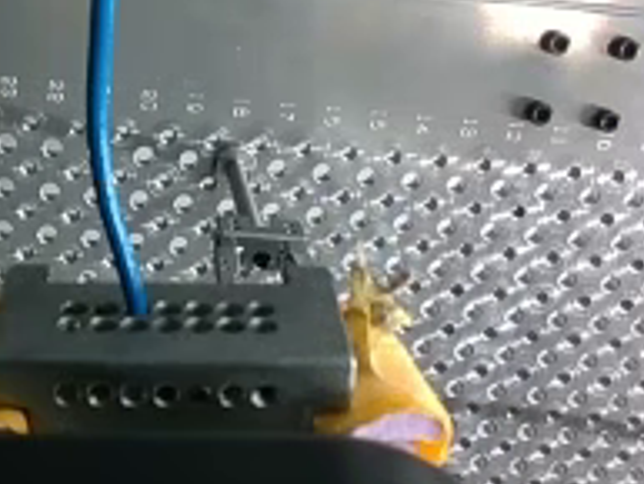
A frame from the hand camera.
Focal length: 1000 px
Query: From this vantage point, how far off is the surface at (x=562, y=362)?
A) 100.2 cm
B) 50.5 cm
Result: B
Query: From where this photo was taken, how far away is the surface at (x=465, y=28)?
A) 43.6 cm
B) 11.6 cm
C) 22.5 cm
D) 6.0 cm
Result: A
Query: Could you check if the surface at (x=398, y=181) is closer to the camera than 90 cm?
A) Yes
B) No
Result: A
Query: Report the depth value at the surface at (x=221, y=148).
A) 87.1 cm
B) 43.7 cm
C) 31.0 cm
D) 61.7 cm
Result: B
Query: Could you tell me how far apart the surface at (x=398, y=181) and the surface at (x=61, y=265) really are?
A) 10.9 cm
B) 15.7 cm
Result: B
